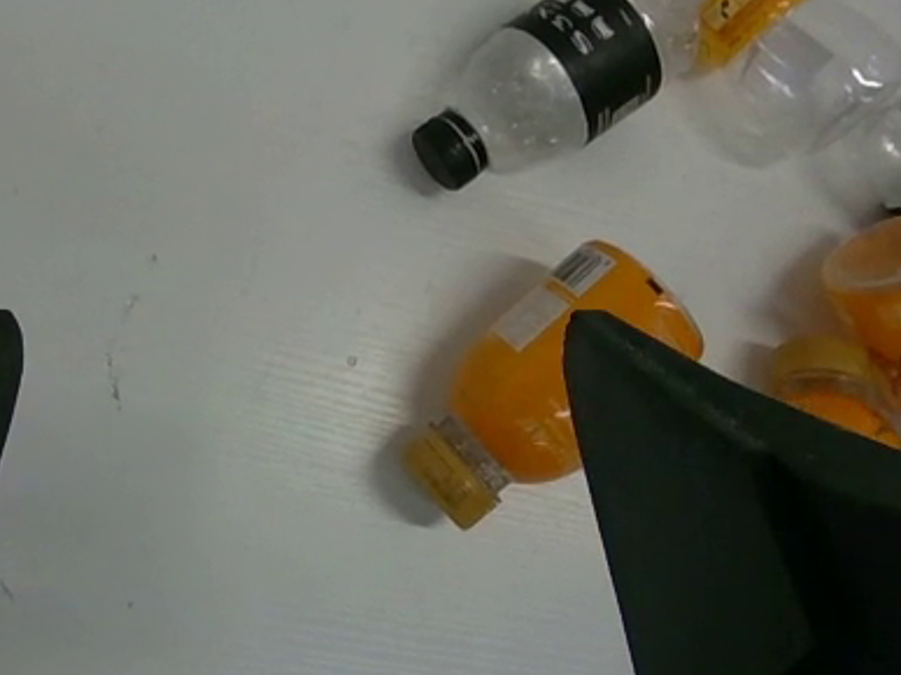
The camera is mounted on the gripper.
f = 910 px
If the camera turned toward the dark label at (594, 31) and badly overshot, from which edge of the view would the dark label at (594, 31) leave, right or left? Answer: left
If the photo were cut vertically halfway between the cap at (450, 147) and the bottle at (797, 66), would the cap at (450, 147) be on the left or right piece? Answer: left
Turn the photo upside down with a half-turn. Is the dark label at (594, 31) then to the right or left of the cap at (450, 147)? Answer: left
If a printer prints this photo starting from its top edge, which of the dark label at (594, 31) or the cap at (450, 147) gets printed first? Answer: the dark label
